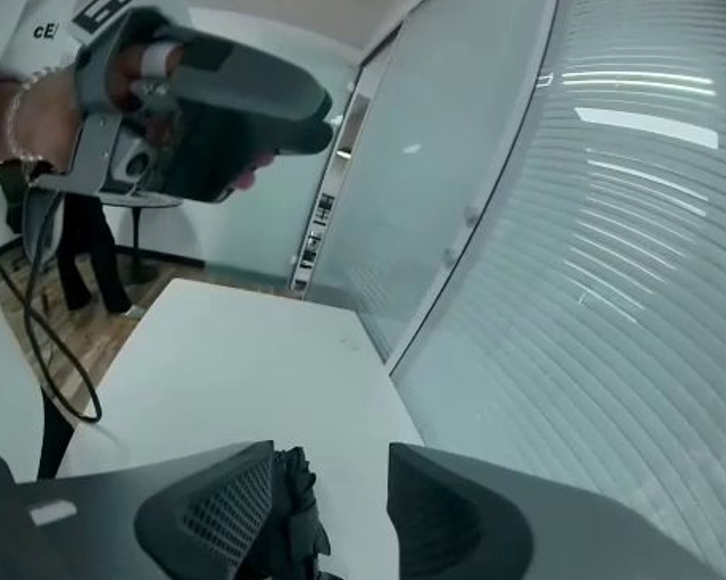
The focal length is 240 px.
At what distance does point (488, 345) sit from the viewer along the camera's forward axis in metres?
0.39

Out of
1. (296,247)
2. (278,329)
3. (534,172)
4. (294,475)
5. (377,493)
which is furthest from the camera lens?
(296,247)

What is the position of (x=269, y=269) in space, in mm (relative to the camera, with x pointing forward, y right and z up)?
(2823, -1138, 275)

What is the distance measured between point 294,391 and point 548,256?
0.49m

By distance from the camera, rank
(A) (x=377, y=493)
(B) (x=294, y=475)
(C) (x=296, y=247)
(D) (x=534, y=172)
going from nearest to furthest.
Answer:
(B) (x=294, y=475) < (A) (x=377, y=493) < (D) (x=534, y=172) < (C) (x=296, y=247)

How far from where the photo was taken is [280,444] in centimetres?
30.5

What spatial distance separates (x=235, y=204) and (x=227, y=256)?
62.4cm

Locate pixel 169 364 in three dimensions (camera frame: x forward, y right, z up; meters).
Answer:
(0.339, -0.351, -0.125)

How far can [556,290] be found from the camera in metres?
0.31

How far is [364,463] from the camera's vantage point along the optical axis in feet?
1.08

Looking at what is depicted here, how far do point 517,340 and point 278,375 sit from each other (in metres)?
0.43

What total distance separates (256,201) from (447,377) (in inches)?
106.43

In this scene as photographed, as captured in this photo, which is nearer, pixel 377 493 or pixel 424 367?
pixel 377 493

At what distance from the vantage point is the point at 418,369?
50.2 centimetres

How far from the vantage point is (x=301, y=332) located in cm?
58.7

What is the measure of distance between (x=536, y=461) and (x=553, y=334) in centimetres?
17.9

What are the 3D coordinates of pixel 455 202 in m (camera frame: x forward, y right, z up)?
(0.559, 0.219, 0.210)

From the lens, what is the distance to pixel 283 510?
0.18 metres

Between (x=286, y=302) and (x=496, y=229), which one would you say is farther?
(x=286, y=302)

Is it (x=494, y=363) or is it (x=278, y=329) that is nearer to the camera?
(x=494, y=363)

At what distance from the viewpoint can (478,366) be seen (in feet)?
1.27

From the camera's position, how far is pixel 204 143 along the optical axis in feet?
0.43

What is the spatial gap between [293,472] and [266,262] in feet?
9.34
